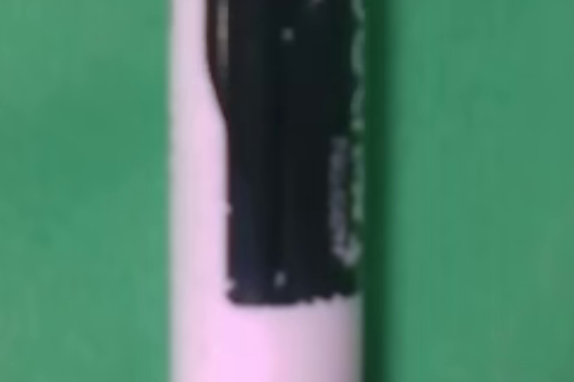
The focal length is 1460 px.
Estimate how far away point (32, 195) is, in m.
0.122
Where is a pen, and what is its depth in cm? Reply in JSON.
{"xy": [265, 150], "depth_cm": 10.4}
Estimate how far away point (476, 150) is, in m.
0.123
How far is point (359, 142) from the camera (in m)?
0.109
